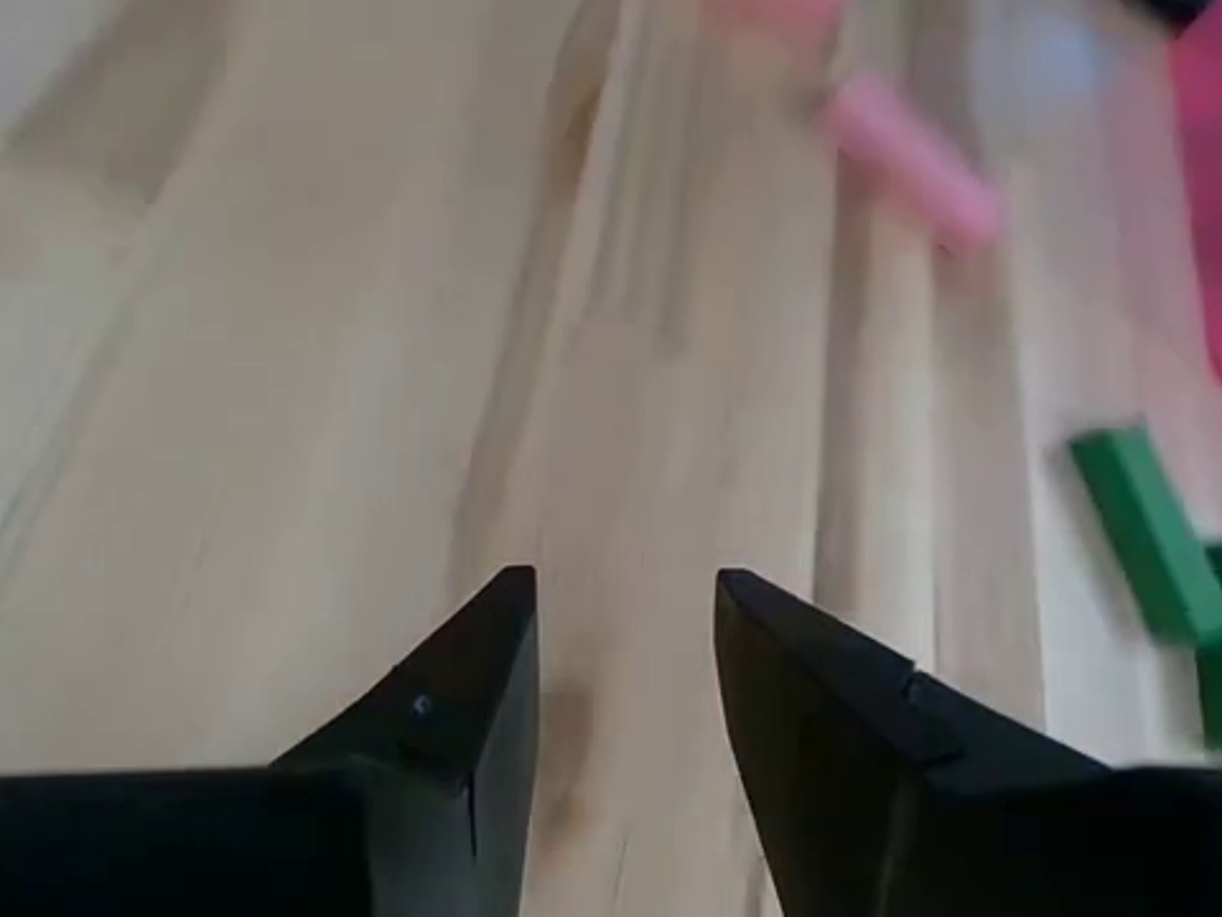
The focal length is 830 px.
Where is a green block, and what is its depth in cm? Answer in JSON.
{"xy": [1182, 602], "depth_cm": 26.4}
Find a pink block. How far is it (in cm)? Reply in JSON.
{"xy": [884, 136], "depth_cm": 28.1}
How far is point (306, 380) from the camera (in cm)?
18.2
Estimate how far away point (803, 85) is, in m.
0.295
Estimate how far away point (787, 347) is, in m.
0.247
